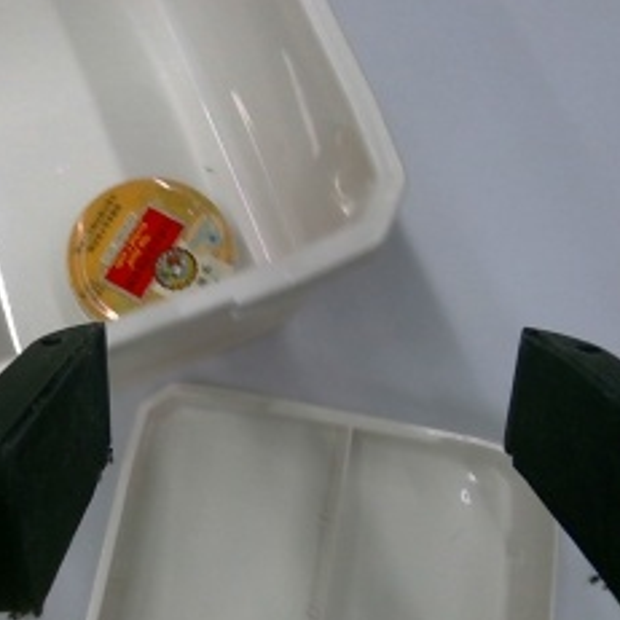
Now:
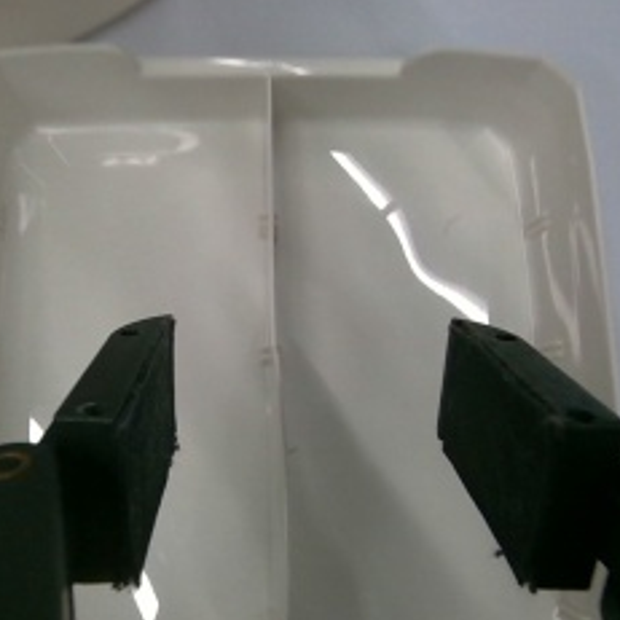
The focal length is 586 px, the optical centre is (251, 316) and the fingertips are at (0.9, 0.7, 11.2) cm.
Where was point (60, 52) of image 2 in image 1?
[217, 392]
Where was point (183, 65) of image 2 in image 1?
[295, 409]
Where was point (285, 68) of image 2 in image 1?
[363, 421]
